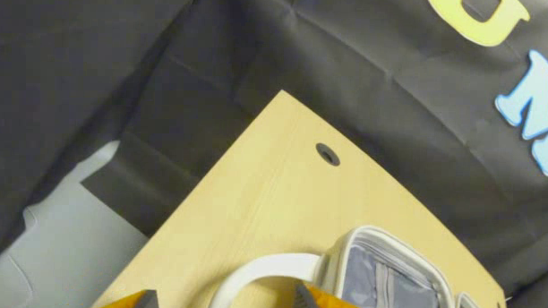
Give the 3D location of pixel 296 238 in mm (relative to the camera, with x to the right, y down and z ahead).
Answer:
(31, 118, 342)

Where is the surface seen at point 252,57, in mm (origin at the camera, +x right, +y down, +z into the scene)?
(-60, -364, 907)

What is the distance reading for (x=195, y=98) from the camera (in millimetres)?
1017

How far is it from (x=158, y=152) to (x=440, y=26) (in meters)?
1.143

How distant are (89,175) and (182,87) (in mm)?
500

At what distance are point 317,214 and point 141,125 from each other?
0.923m

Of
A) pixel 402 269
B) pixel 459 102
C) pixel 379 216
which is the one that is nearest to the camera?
pixel 402 269

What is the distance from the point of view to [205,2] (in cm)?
86.9

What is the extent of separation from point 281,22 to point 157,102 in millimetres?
573

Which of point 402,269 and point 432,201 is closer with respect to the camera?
point 402,269

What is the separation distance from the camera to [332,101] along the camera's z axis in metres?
0.881

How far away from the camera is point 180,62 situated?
3.197 feet

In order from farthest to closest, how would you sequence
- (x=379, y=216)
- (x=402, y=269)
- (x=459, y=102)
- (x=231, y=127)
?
1. (x=231, y=127)
2. (x=459, y=102)
3. (x=379, y=216)
4. (x=402, y=269)

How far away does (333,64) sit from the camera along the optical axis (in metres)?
0.836

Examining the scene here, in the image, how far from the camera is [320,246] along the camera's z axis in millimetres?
357

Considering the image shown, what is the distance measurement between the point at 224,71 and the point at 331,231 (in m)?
0.766

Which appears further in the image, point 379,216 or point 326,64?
point 326,64

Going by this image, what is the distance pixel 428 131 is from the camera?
2.643 feet

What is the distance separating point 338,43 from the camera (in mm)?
803

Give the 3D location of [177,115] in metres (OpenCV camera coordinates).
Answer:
(-0.360, -0.170, 1.038)

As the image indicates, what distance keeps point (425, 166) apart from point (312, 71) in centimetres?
49.8

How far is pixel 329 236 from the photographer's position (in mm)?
384

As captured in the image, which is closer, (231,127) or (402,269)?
(402,269)
